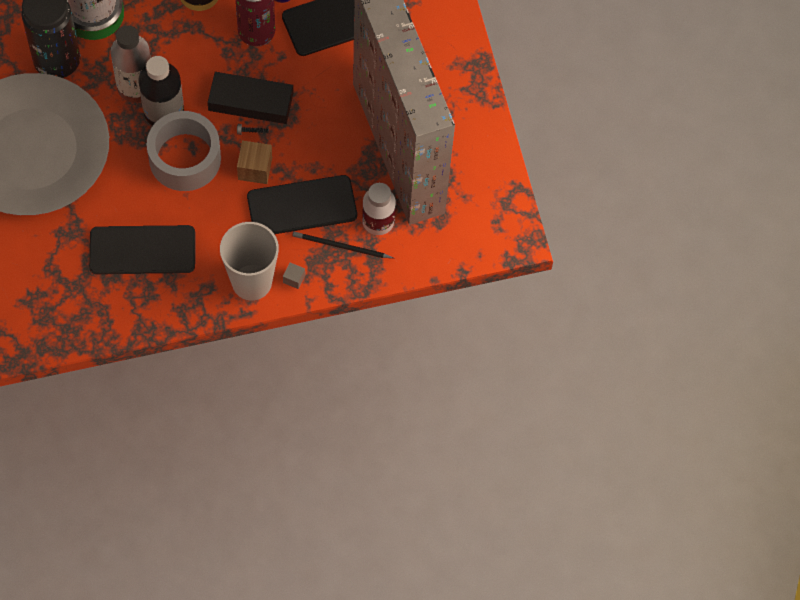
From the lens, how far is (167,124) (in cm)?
312.6

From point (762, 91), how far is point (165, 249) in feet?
4.647

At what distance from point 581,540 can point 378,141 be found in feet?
3.022

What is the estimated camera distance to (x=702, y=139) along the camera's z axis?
4.046 metres

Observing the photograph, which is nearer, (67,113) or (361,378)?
(67,113)

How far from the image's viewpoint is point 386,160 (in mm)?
3139

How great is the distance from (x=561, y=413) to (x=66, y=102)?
43.16 inches

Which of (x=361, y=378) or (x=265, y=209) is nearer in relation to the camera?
(x=265, y=209)

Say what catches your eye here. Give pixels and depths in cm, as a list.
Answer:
- cube (254,162): 311.2 cm
- box (250,97): 316.5 cm

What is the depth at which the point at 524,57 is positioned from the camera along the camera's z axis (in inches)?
161.35

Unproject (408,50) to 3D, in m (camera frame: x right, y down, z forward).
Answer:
(0.011, -0.319, 2.924)

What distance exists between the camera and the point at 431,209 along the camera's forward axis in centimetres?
310.5

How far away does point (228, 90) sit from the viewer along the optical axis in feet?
10.395

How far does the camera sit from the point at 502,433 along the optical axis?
3.825 m

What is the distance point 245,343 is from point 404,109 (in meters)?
1.061

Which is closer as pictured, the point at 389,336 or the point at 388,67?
the point at 388,67

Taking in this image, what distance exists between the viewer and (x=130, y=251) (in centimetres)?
309.2

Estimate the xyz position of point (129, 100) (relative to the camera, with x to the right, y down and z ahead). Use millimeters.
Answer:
(-376, -278, 3183)
